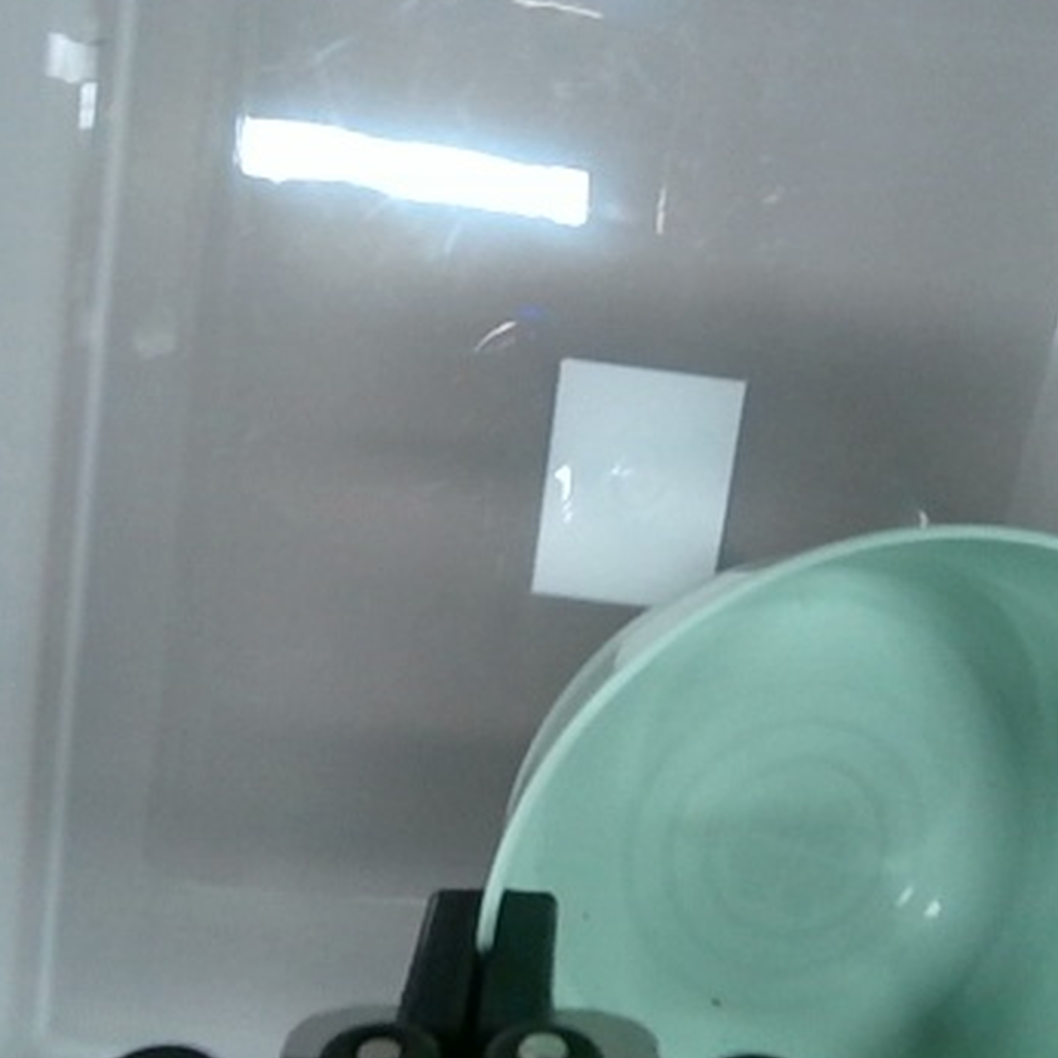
**Quick one: the white label narrower than 7 cm? Reply YES or NO.**
YES.

**Moving the white label toward the bowl at (955, 866): is that a move to the left or to the right in this view?**
Right.

**Regarding the picture, is the white label down or up from the bowl at (955, 866)?**
Up.

